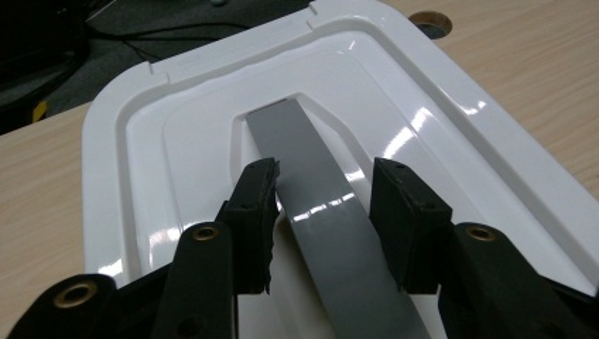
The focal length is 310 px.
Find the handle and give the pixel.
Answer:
(321, 191)

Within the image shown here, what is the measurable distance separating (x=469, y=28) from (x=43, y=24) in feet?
5.039

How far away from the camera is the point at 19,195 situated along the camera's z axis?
28.7 centimetres

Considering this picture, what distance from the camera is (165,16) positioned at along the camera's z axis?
146.0cm

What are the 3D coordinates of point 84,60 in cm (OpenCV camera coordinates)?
(-96.0, -48.9, 135.3)

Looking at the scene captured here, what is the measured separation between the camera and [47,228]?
26.8 cm

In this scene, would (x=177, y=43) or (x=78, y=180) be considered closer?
(x=78, y=180)

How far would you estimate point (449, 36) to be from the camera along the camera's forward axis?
335mm

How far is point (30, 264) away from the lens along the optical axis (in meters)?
0.252

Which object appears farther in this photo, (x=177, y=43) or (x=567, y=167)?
(x=177, y=43)

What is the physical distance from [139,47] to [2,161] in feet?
4.119

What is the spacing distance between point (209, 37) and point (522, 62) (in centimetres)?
130.4

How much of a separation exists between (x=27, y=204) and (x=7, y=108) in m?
1.288

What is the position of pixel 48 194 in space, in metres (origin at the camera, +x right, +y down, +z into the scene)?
(-0.235, 0.023, 0.285)

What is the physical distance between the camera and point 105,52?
136.5cm

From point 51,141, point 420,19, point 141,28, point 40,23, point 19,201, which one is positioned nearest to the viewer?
point 19,201

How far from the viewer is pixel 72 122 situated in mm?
326

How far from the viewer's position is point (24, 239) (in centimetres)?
26.4
